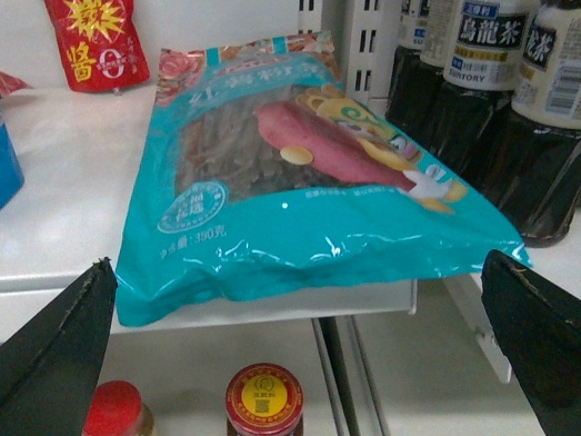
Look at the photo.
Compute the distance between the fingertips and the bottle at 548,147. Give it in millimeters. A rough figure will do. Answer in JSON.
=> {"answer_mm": 283}
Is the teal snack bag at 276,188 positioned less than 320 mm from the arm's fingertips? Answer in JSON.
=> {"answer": true}
